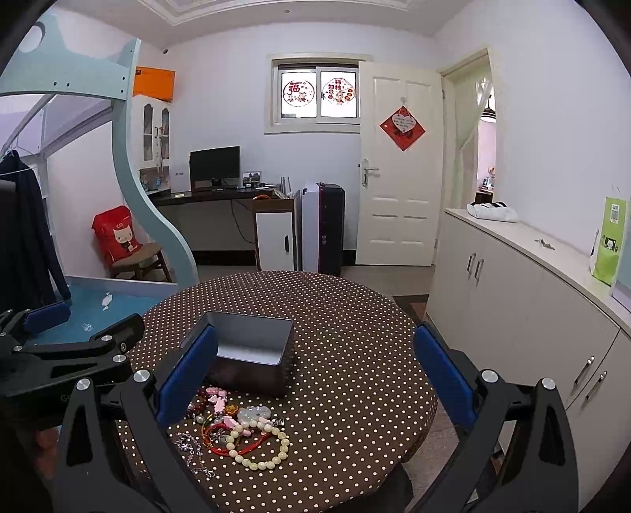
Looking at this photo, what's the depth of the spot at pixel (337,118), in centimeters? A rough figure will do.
~208 cm
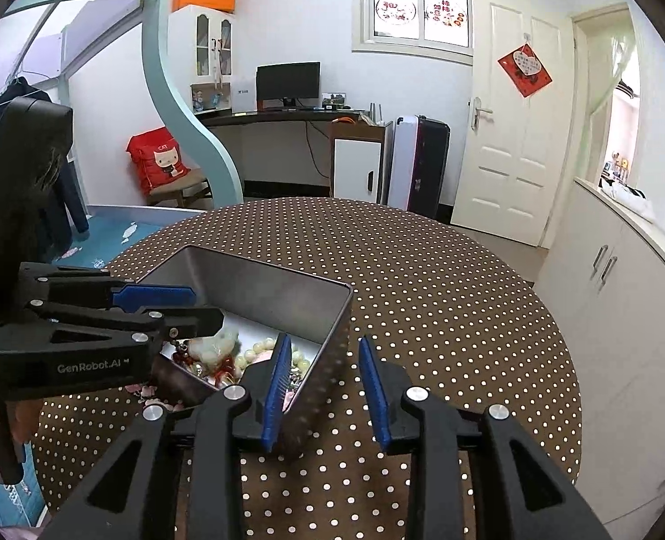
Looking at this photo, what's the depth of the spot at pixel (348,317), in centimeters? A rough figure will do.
~16 cm
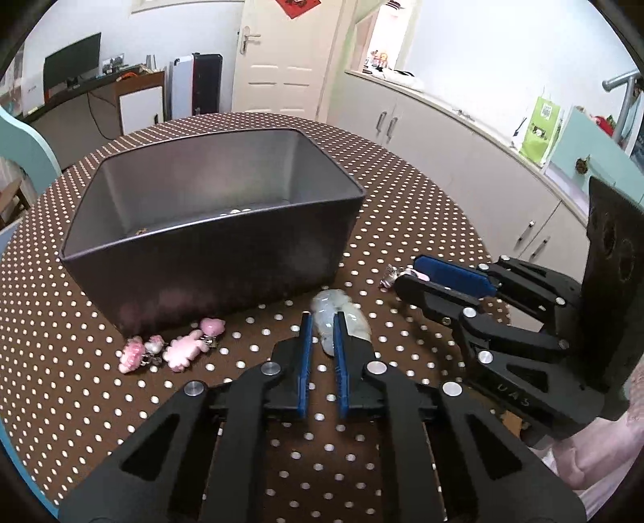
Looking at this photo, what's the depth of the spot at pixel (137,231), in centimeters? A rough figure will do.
~15 cm
